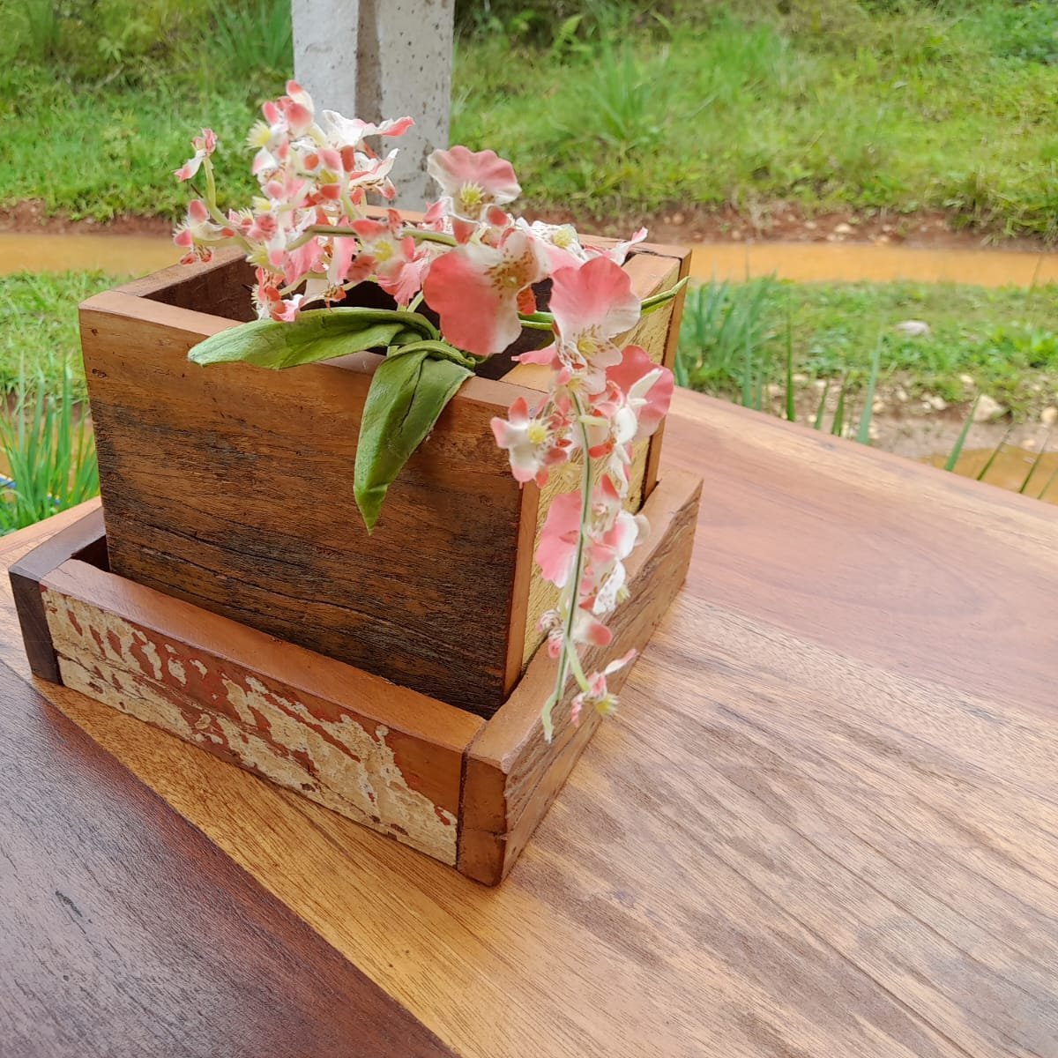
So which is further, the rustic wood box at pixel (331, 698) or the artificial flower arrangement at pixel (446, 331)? The rustic wood box
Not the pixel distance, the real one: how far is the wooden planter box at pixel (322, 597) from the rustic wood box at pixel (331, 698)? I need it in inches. 1.7 inches
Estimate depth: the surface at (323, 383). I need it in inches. 20.1 inches
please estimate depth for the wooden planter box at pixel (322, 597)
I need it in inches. 21.9 inches
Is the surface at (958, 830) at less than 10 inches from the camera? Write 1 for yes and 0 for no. 0
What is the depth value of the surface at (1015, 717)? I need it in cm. 61.9 centimeters
